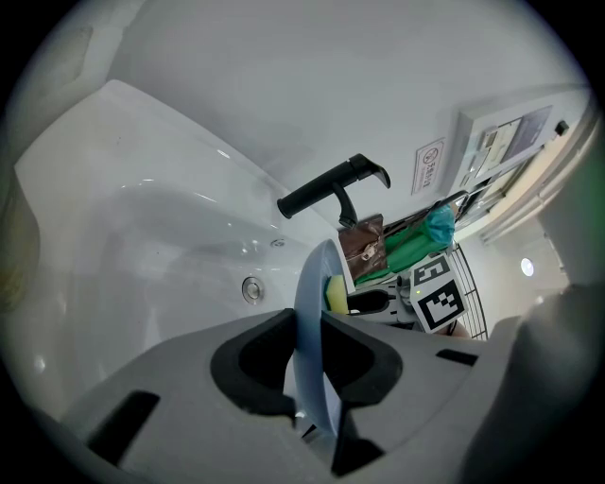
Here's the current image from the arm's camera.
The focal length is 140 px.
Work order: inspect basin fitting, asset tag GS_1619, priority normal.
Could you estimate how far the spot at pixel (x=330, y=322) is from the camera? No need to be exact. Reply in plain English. 8 centimetres or so.
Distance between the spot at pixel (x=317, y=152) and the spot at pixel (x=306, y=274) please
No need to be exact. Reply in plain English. ~28 centimetres
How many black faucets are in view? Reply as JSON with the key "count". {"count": 1}
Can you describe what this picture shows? A wide-angle view from a gripper holding a pale blue plate beside a white sink with a black faucet, with another gripper bearing black-and-white square markers and a yellow sponge nearby.
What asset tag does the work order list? GS_1619
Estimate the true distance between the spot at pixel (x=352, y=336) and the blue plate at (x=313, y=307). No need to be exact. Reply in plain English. approx 4 centimetres
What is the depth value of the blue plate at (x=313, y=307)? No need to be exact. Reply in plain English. I'd say 9 centimetres.
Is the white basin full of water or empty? Empty
